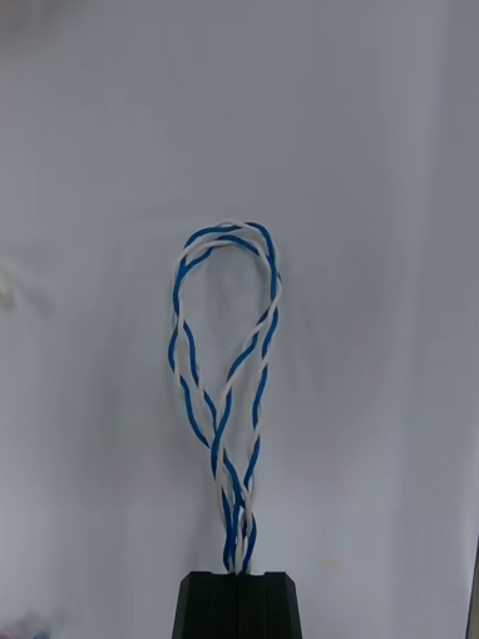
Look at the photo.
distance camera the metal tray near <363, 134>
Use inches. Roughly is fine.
4

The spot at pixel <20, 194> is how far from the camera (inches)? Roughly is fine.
5

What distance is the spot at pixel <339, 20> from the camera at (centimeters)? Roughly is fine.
11

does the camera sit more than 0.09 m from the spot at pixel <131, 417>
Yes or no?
Yes

